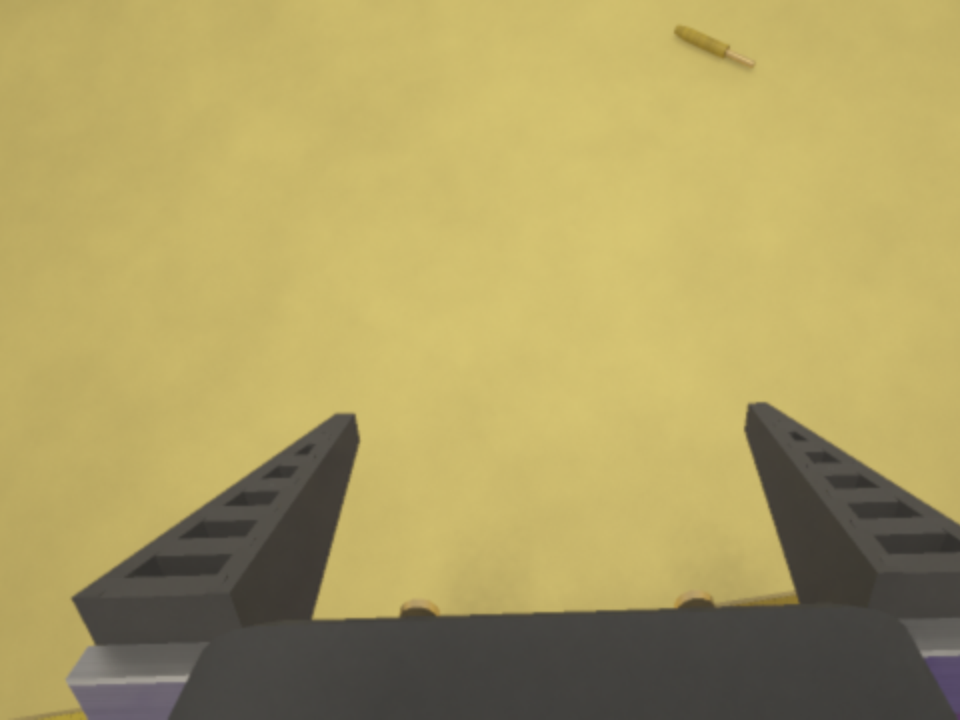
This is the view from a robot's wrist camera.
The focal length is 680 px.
pointing at the plug near (711,45): required horizontal and vertical move
Tell me briefly.
I'd say 9.5 cm to the right and 5.2 cm up.
Compared with the jaws, is point (159,215) on the left or the right? Tell me briefly.
Easy: left.
What lateral offset separates point (581,67) from the gripper's fingertips? Tell me briefly.
Roughly 2.1 cm to the right for point (581,67).
How far forward of the tool tip is the plug near (711,45), along the tool axis? Tell me briefly.
30.0 cm more.
Straight-line distance, gripper fingertips to point (931,211)? Tell me briefly.
My estimate: 29.2 cm.
In the wrist camera, up or down from the end effector centerline, how far is point (581,67)? Tell me briefly.
Should be 4.0 cm up.
After a 42 cm push forward along its pointing axis, is the end effector still shy of point (581,67)? Yes or no?
no
